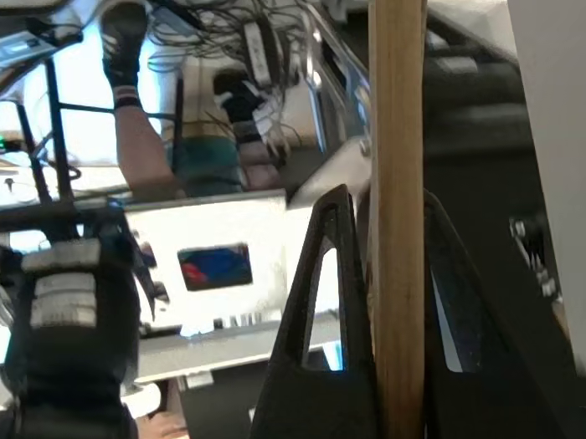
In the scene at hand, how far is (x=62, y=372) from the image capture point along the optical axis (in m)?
0.334

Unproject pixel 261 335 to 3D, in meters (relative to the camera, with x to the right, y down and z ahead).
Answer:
(-0.050, 0.187, 0.873)

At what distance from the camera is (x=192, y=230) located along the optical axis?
15.22 inches

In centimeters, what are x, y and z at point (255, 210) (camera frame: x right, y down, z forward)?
(-2.5, -0.6, 37.7)

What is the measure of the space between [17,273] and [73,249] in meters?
0.044

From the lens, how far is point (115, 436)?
335mm

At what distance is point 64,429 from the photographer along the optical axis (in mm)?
325

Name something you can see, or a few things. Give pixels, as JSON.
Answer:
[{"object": "chopsticks", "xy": [397, 175]}]

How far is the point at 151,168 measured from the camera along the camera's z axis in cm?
129.4

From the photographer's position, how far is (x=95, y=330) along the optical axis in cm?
34.8

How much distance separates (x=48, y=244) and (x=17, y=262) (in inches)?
0.97

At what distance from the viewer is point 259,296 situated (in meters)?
0.448

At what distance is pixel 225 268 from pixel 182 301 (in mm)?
52

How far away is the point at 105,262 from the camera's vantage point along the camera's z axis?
377mm
